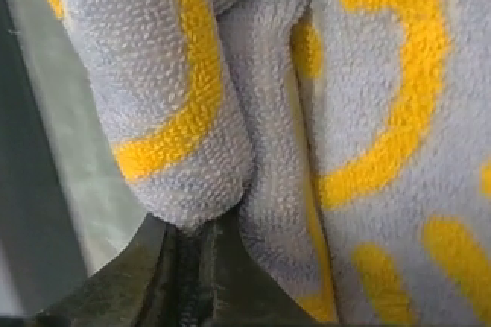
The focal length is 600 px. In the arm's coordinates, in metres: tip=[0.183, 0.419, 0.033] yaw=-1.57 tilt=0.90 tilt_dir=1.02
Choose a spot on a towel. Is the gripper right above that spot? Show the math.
Towel: pixel (376, 9)
Where the gripper would land: (224, 195)
Gap right in the picture ~ 0.039 m
Gap up in the picture ~ 0.056 m
Picture right, in the arm's axes = (cos(yaw), sin(yaw)) = (cos(-1.57), sin(-1.57)) = (0.001, -1.000)
Picture up, in the arm's axes = (-sin(yaw), cos(yaw)) = (1.000, 0.001)
Move = gap right * picture right + gap up * picture up = 0.039 * (0.001, -1.000) + 0.056 * (1.000, 0.001) = (0.056, -0.039) m
Goal = tip + move = (0.183, 0.419) + (0.056, -0.039) = (0.239, 0.380) m
Length of the move = sqrt(0.056**2 + (-0.039)**2) = 0.068 m
Lined up (within 0.02 m)? 0.068 >= 0.02, so no
